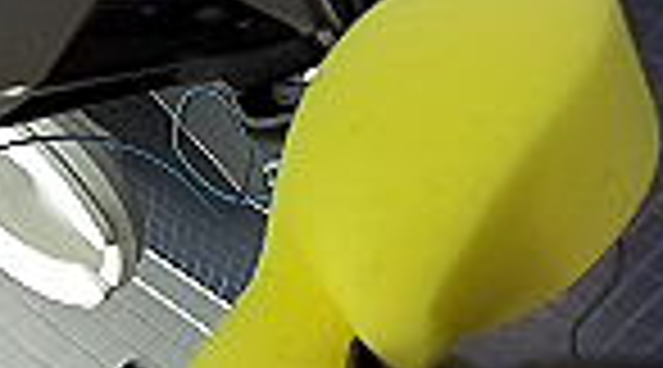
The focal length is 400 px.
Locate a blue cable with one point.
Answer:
(179, 138)

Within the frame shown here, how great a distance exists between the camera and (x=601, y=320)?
720 millimetres

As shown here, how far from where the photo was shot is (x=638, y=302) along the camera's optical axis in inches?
26.85

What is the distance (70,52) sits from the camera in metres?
0.20

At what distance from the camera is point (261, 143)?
560 mm

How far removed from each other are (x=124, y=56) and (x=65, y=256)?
70.8 centimetres

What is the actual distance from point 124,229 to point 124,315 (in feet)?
1.83

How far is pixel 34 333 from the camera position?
3.377 ft

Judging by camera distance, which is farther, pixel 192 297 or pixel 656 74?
pixel 192 297

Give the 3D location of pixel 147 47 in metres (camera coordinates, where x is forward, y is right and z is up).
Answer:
(0.245, -0.116, 0.086)

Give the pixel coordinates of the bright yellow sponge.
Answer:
(460, 174)

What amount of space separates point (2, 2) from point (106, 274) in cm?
65.3

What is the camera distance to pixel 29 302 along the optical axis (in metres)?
1.07

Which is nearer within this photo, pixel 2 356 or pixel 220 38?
pixel 220 38

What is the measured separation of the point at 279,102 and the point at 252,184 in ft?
0.43

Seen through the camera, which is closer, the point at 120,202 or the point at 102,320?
the point at 120,202

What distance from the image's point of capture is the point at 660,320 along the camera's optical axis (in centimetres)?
67.9

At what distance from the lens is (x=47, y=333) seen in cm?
103.5

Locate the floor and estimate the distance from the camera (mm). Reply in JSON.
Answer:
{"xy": [651, 261], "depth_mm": 647}

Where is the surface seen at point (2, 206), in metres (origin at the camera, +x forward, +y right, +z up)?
(0.797, -0.681, -0.047)
